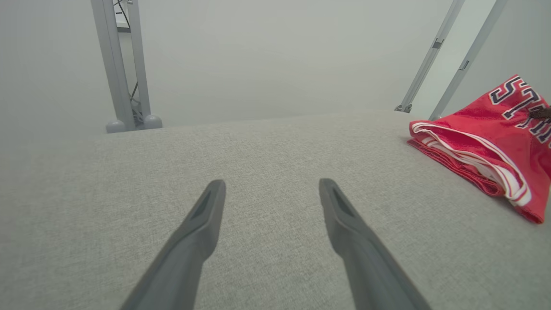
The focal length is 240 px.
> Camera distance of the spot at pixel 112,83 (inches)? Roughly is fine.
19 inches.
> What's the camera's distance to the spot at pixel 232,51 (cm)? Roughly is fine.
56 centimetres.
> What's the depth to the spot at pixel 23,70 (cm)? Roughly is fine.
39 centimetres.
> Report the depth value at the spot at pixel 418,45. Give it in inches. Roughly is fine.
33 inches.
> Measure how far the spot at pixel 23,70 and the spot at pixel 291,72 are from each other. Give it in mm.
561 millimetres.
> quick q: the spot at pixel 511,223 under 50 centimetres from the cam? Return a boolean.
True
